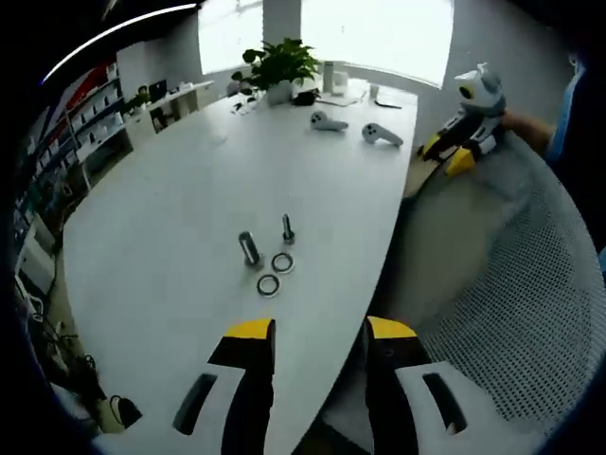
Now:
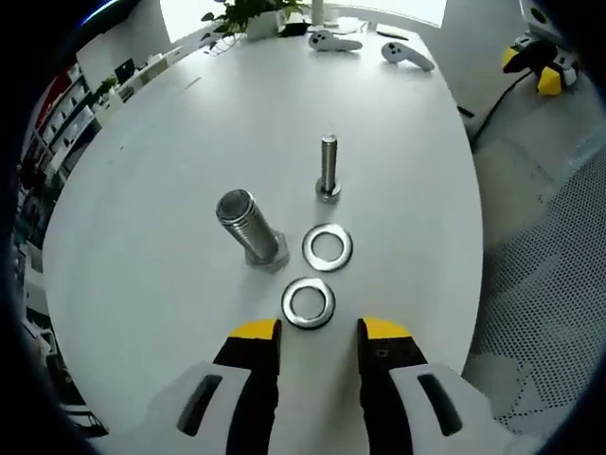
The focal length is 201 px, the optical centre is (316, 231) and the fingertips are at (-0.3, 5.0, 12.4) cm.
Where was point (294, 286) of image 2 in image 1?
[264, 278]
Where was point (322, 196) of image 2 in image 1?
[285, 239]
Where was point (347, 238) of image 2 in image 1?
[294, 261]
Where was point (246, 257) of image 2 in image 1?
[244, 260]
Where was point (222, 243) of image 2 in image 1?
[225, 251]
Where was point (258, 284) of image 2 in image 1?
[247, 275]
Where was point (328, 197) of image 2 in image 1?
[287, 240]
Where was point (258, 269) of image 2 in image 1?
[249, 268]
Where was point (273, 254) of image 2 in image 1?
[257, 261]
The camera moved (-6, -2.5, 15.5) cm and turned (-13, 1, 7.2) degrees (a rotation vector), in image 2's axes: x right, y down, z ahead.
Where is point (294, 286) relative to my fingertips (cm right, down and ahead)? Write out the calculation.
In image 1: (264, 278)
Lens distortion: small
Without the rotation = (264, 278) rotated by (13, -1, -7.2) degrees = (265, 238)
Shift in y = 238 - 286 = -48 px
Pixels from centre = 238 - 231 = 7 px
Depth = (focal length * move down - pixels from centre * move ahead) / shift = (201 * (-2.5) - 7 * 15.5) / (-48) = (-502.5 - 108.5) / (-48) = -611 / (-48) = 12.7 cm
Right of the camera = (x - centre x) * depth / focal length = (294 - 316) * 12.7 / 201 = -1.4 cm
Down from the camera = (y - centre y) * depth / focal length = (286 - 231) * 12.7 / 201 = 3.5 cm
Offset = (right, down, depth) - fingertips = (-1.4, 3.5, 12.7) - (-0.3, 5.0, 12.4) = (-1.1, -1.5, 0.3) cm
Would closing now pinch that exact spot? maybe
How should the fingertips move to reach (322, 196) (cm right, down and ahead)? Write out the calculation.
In image 1: (285, 239)
Lens distortion: small
Without the rotation = (285, 239) rotated by (13, -1, -7.2) degrees = (279, 197)
Shift in x = 279 - 322 = -43 px
Pixels from centre = 279 - 316 = -37 px
Depth = (focal length * move right - pixels from centre * move ahead) / shift = (201 * (-6) - (-37) * 15.5) / (-43) = (-1206 - (-573.5)) / (-43) = -632.5 / (-43) = 14.7 cm
Right of the camera = (x - centre x) * depth / focal length = (322 - 316) * 14.7 / 201 = 0.4 cm
Down from the camera = (y - centre y) * depth / focal length = (196 - 231) * 14.7 / 201 = -2.6 cm
Offset = (right, down, depth) - fingertips = (0.4, -2.6, 14.7) - (-0.3, 5.0, 12.4) = (0.7, -7.6, 2.3) cm
Would closing now pinch that exact spot? no
